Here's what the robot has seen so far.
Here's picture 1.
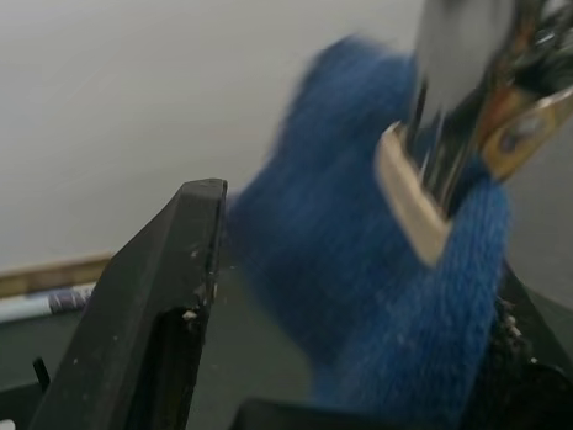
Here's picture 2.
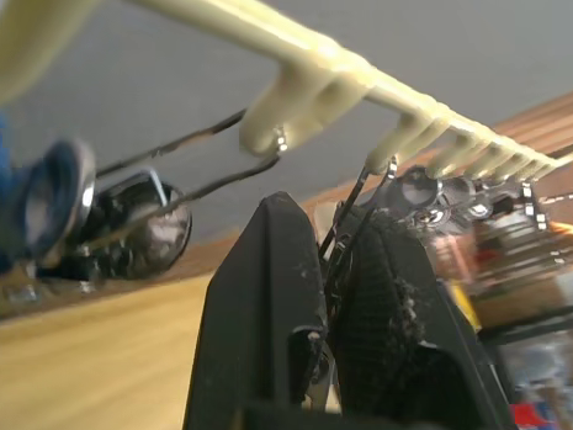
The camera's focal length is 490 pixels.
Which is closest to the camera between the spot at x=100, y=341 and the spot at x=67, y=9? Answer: The spot at x=67, y=9.
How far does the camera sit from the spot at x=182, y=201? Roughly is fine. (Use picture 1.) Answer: 89mm.
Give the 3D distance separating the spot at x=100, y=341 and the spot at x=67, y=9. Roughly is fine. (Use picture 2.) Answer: 314mm.
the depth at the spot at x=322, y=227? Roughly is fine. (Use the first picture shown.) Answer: 102mm.
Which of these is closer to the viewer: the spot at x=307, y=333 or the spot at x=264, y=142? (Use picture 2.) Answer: The spot at x=307, y=333.
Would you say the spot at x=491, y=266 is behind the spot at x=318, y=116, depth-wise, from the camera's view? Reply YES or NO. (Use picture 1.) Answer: NO.
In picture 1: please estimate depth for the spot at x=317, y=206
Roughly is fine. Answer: 107mm.
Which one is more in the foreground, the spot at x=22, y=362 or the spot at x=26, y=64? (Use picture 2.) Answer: The spot at x=26, y=64.
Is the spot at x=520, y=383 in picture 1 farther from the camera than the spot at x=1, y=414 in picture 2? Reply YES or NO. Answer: NO.
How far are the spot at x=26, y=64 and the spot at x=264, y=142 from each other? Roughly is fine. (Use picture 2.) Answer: 41mm.
